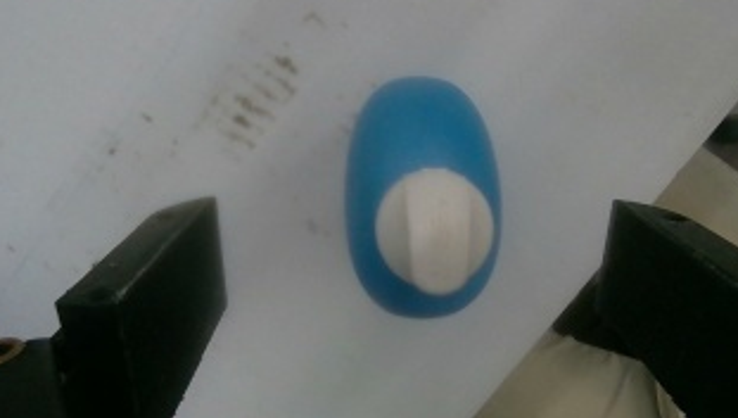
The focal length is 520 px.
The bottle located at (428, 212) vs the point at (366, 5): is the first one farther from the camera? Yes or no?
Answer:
no
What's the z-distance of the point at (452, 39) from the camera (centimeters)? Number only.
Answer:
32.3
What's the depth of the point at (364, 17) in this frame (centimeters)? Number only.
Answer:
32.1
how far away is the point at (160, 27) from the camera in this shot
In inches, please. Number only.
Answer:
12.6
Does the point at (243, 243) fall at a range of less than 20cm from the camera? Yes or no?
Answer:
no
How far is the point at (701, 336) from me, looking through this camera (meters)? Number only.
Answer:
0.078
